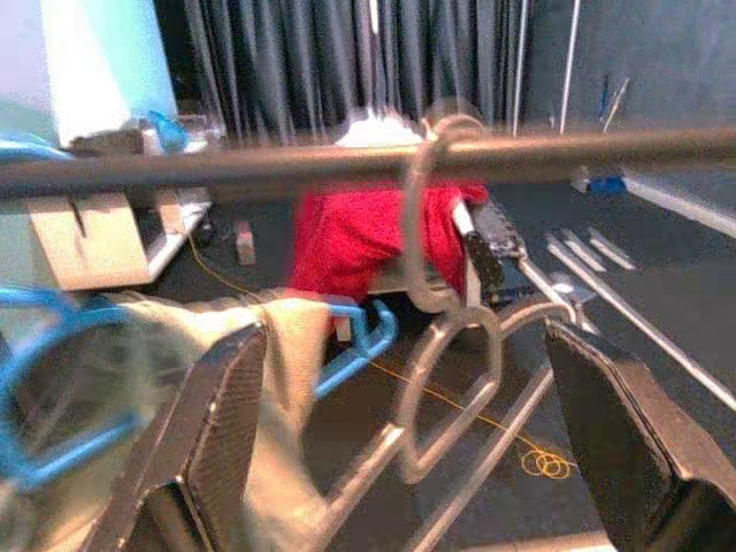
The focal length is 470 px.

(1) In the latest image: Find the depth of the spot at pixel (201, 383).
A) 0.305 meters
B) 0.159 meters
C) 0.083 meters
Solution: C) 0.083 meters
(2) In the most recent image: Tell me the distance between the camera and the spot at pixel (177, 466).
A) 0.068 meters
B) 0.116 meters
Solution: A) 0.068 meters
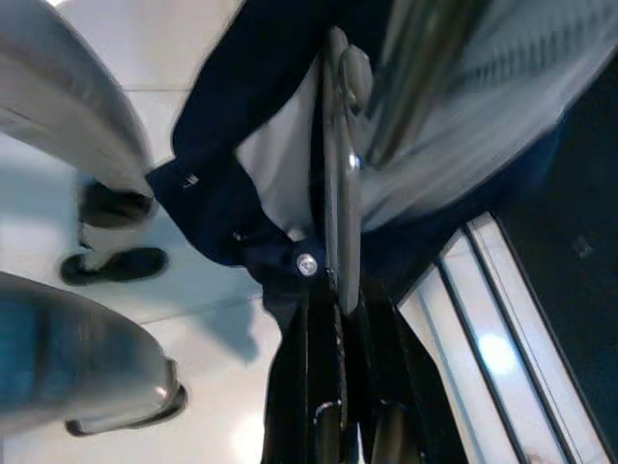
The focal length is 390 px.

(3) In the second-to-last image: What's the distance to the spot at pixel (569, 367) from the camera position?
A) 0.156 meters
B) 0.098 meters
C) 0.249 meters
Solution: B) 0.098 meters
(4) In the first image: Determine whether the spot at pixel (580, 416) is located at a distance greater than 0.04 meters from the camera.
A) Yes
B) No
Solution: A) Yes
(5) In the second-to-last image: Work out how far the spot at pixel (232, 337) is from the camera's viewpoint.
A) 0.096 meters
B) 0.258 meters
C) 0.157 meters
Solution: A) 0.096 meters
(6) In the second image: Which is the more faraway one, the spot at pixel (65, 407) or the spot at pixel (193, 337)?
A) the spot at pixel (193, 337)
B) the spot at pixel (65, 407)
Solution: A) the spot at pixel (193, 337)
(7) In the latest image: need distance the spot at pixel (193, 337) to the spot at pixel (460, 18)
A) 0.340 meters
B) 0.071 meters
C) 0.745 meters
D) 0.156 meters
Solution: C) 0.745 meters
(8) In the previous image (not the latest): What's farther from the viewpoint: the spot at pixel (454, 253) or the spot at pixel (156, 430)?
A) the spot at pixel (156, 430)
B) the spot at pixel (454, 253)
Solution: B) the spot at pixel (454, 253)
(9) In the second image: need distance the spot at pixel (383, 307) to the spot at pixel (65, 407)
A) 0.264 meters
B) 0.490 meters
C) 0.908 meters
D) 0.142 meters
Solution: A) 0.264 meters
